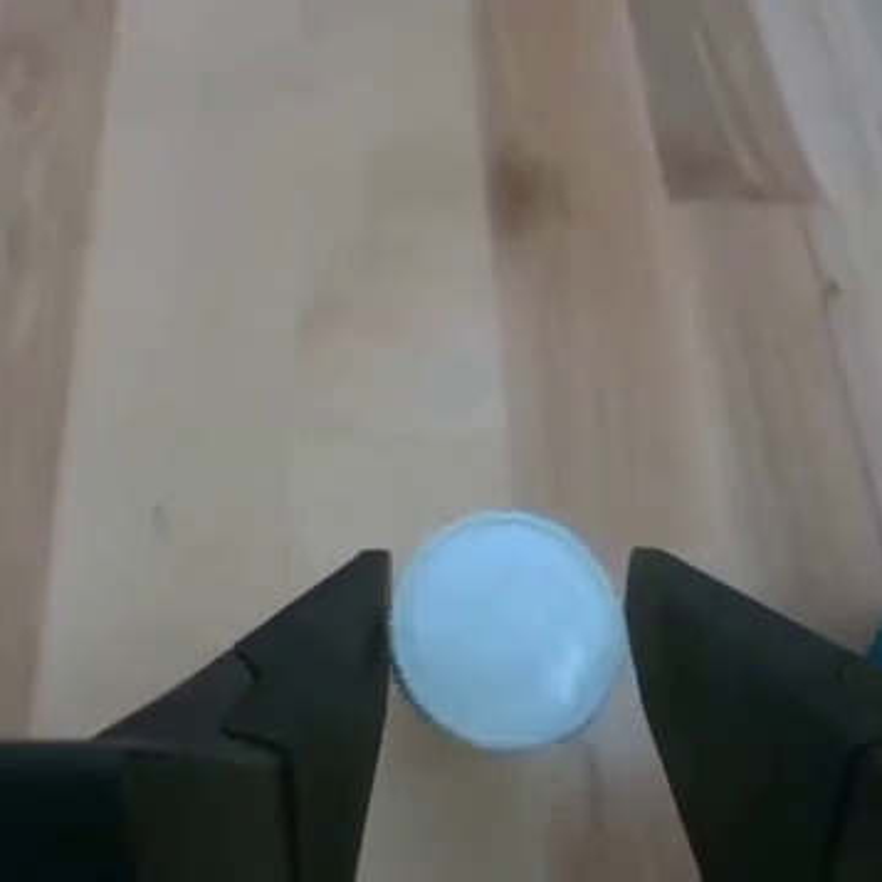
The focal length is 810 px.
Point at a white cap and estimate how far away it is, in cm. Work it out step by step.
Position in the image: (507, 621)
Edge pixels: (507, 512), (507, 747)
Apparent span = 747 - 512 = 235 px
True span: about 2.9 cm
Distance from the camera = focal length * true span / apparent span = 810 * 2.9 / 235 = 10.0 cm
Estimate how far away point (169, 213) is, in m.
0.178
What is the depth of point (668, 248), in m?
0.187
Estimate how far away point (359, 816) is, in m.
0.085
